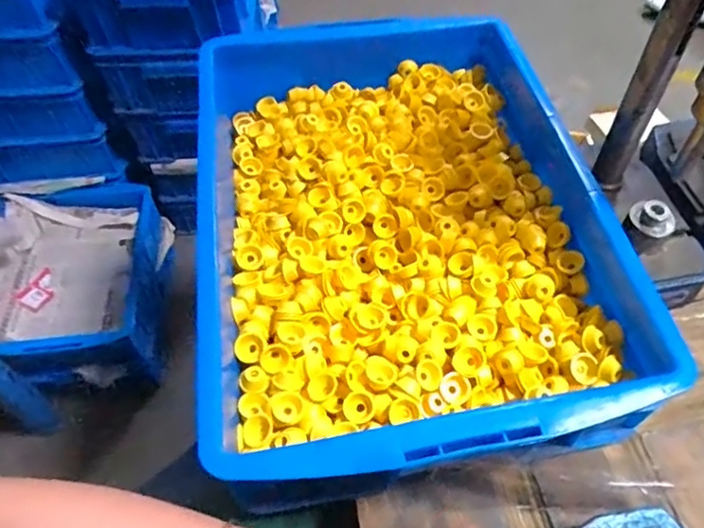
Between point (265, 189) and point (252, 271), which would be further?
point (265, 189)

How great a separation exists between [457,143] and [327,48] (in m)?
0.18

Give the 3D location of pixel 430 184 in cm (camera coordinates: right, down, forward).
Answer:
(8.2, -8.2, 57.7)

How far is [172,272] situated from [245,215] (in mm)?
614

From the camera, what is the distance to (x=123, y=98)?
40.62 inches

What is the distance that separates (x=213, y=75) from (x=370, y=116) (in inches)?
6.84

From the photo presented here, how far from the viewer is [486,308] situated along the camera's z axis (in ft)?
1.61

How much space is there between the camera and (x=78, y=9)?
2.864 feet

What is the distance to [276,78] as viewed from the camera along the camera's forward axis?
26.22 inches

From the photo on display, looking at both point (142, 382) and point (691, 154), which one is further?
point (142, 382)

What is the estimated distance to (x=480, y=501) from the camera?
1.484 ft

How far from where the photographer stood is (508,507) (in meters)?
0.45

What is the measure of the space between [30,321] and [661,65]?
1026 mm

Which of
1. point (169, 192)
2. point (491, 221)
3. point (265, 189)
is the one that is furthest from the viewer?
point (169, 192)

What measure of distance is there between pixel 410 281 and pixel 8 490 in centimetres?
32.9

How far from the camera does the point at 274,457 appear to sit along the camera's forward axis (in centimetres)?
37.3

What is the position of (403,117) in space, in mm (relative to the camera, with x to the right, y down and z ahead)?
(58, -162, 623)

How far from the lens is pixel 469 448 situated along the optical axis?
0.37 metres

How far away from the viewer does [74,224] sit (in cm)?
113.4

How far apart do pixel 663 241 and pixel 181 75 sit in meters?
0.82

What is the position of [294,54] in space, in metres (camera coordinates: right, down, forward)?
(-0.063, -0.236, 0.642)

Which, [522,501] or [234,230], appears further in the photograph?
[234,230]

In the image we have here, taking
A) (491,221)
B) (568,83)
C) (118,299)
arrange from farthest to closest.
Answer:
(568,83) > (118,299) > (491,221)
